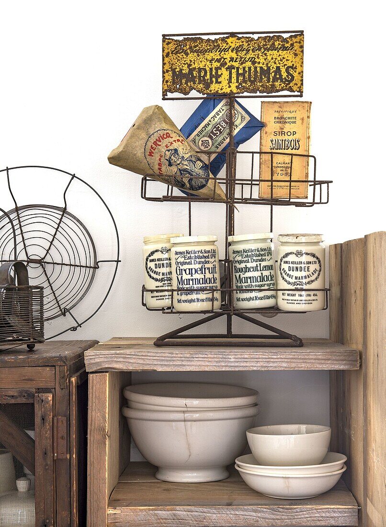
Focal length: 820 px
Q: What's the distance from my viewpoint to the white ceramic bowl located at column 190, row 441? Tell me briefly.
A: Approximately 1.26 m.
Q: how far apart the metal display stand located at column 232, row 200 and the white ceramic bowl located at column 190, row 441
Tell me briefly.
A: It comes to 0.38 m.
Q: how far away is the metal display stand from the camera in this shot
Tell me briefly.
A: Maybe 1.30 m.
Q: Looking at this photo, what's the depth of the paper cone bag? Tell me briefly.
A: 1.28 m or so.
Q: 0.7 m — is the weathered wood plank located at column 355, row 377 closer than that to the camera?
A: no
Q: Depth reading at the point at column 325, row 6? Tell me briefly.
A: Looks like 1.48 m.
